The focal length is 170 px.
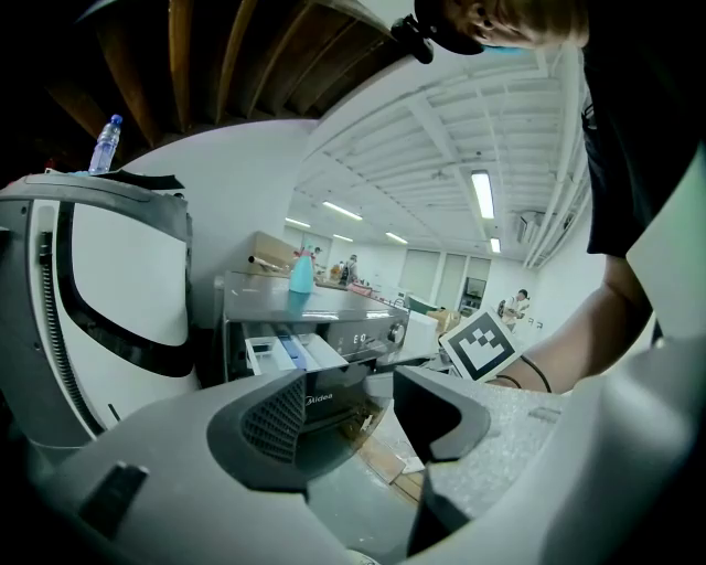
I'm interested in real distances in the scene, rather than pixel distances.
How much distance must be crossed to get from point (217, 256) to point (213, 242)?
13.5cm

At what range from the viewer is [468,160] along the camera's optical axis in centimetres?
156.6

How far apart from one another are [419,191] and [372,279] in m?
3.136

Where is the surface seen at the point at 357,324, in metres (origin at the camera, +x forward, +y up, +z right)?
(0.419, -0.108, 0.017)

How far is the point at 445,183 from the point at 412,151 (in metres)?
0.830

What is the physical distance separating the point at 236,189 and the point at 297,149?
813mm

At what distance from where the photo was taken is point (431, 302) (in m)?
5.033

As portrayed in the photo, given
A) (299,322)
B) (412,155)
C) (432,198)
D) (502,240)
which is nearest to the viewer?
(299,322)

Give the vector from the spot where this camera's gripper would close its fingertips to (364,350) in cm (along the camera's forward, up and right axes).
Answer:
(34.0, -13.8, 2.9)

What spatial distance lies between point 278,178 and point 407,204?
285.1cm

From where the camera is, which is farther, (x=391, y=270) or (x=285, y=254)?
(x=391, y=270)

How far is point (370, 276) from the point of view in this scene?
17.603ft

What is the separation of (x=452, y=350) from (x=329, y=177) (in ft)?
11.672

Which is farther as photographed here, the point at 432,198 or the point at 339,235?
the point at 339,235

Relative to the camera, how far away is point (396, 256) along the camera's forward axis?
5.267 m

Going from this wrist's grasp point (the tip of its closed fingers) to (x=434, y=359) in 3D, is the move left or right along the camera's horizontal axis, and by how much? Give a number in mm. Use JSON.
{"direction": "right", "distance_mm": 97}

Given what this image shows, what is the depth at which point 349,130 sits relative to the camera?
1.407m

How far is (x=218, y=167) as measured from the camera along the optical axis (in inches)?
40.87

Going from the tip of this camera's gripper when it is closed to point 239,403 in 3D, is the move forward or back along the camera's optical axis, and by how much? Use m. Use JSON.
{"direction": "back", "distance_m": 0.059}

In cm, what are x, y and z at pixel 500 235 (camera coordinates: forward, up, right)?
(311.4, 113.6, 355.4)

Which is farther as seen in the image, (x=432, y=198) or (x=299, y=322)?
(x=432, y=198)

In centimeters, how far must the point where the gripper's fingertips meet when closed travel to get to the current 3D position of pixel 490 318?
13.7

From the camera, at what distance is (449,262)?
506.1 centimetres

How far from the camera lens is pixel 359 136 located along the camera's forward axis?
1.733 meters

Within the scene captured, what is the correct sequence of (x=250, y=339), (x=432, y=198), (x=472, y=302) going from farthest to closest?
(x=472, y=302), (x=432, y=198), (x=250, y=339)

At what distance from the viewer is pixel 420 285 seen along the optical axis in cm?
524.3

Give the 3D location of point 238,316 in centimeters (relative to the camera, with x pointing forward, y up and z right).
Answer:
(26.2, -6.0, -20.2)
